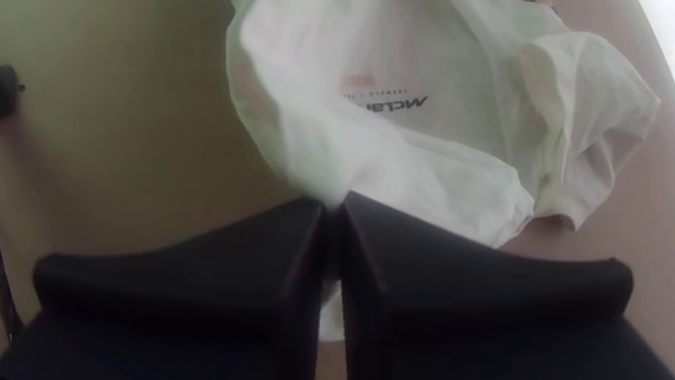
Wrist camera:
depth reading for the spot at column 197, row 3: 31 centimeters
depth reading for the spot at column 163, row 241: 28 centimeters
depth reading for the spot at column 32, row 175: 27 centimeters
depth reading for the spot at column 157, row 199: 29 centimeters
